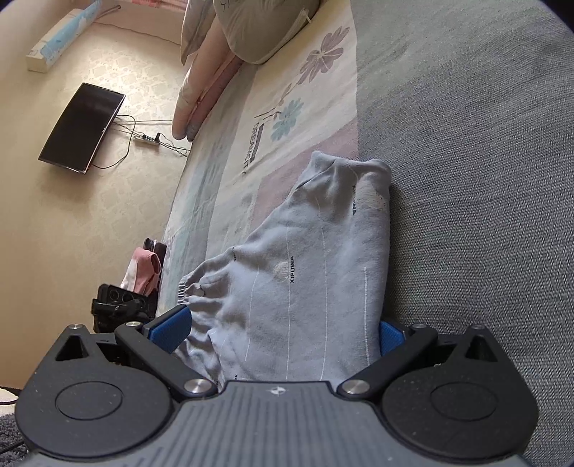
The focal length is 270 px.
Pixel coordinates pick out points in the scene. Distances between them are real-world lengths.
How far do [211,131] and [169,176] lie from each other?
1164 mm

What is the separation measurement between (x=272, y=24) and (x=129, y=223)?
5.421ft

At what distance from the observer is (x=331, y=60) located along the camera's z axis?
266mm

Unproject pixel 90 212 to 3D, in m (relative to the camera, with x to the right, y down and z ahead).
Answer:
(-1.312, -0.242, 1.511)

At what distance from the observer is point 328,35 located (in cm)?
29.1

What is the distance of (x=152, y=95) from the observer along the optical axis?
5.940ft

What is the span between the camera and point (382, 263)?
0.437ft

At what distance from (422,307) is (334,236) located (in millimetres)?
76

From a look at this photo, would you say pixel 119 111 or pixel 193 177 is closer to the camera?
pixel 193 177

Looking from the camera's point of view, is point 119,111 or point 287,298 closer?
point 287,298

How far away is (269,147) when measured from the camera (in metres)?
0.352

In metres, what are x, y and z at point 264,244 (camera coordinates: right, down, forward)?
(-0.013, -0.003, 0.237)

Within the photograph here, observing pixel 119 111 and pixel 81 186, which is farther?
pixel 119 111

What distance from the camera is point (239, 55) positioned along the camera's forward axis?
1.756 ft

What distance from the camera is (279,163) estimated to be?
30.8 centimetres

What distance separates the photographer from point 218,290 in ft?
1.013

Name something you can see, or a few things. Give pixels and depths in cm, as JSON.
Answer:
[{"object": "power strip", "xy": [147, 138], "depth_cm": 174.5}]

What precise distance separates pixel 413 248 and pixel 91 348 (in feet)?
0.474
